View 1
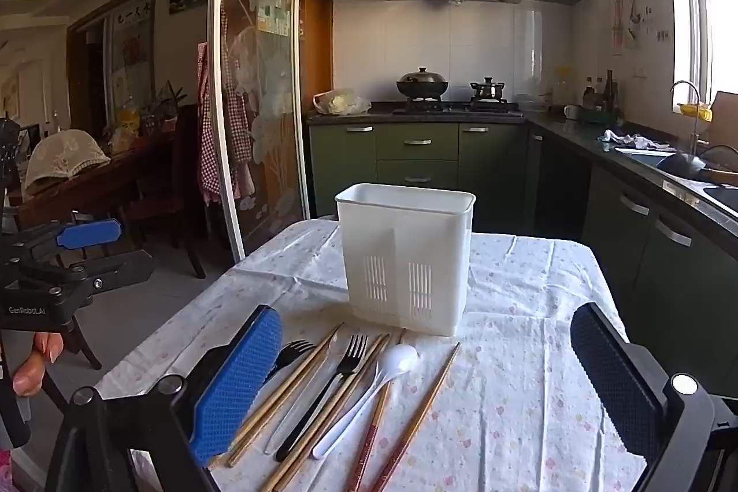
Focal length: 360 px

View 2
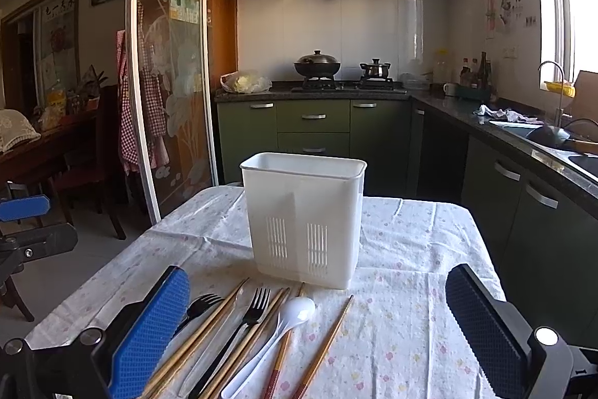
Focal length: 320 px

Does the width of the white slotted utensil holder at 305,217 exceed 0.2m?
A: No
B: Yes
A
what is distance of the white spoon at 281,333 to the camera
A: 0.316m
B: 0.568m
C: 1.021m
A
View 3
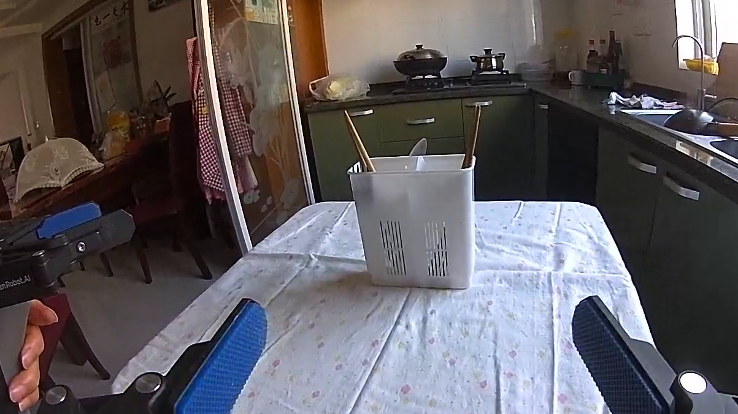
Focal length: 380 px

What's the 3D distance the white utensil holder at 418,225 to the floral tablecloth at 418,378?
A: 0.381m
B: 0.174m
B
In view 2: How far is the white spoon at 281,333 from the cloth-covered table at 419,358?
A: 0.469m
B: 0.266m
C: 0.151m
C
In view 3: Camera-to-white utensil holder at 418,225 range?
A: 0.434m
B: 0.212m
A
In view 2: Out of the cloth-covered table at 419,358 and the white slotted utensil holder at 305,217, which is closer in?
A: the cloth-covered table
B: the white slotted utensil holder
A
